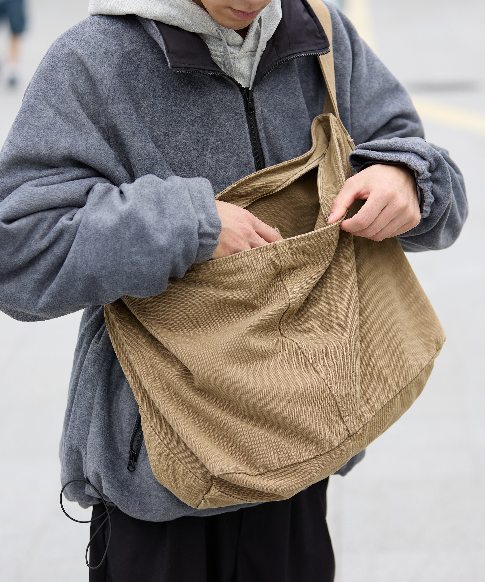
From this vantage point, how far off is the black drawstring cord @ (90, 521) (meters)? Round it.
1.6 m.
